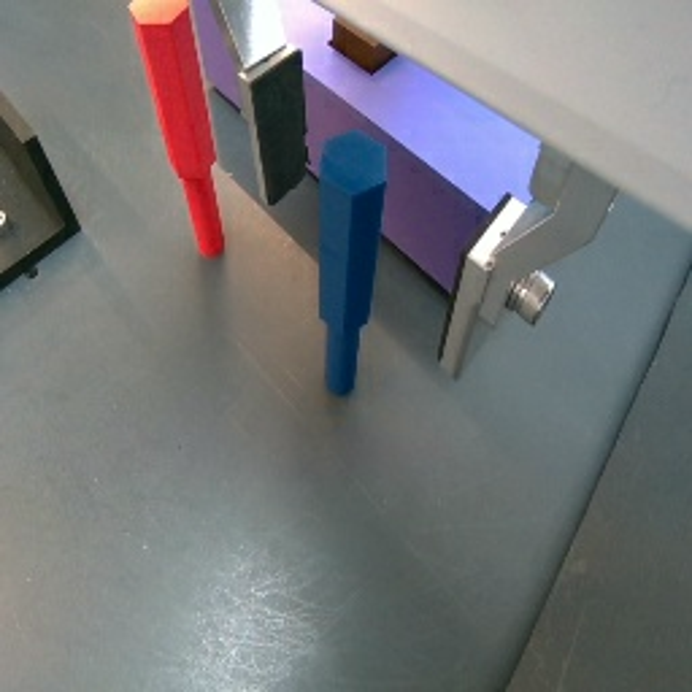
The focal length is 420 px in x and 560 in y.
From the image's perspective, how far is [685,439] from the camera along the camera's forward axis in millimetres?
174

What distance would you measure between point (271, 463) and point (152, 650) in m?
0.07

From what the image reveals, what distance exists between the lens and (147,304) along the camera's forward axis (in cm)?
22.4

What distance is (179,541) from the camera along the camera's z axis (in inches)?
6.90

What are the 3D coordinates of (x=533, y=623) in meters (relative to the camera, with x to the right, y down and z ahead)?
(0.079, 0.084, 0.168)

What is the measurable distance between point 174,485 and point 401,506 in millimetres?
100

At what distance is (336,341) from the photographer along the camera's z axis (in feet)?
0.57

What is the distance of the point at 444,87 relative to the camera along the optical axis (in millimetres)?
224

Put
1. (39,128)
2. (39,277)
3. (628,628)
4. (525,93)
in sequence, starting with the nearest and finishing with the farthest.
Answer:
(525,93), (628,628), (39,277), (39,128)

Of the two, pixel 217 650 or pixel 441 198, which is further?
pixel 441 198

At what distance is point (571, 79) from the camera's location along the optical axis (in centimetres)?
6.1

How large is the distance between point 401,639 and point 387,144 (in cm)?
16.7

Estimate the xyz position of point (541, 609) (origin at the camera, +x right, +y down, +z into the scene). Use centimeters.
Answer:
(8.3, 8.1, 17.0)

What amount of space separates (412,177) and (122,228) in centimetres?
16.7

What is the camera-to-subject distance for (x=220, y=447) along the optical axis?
7.60 inches

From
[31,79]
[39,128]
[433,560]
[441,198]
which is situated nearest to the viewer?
[433,560]

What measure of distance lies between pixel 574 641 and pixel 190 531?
0.492 feet

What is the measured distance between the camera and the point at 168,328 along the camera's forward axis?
21.9cm

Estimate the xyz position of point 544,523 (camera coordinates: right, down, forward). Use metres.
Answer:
(0.091, 0.059, 0.185)

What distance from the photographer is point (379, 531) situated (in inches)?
7.11

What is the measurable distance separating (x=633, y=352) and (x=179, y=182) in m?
0.27

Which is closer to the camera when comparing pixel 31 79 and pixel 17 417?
pixel 17 417

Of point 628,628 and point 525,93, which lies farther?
point 628,628
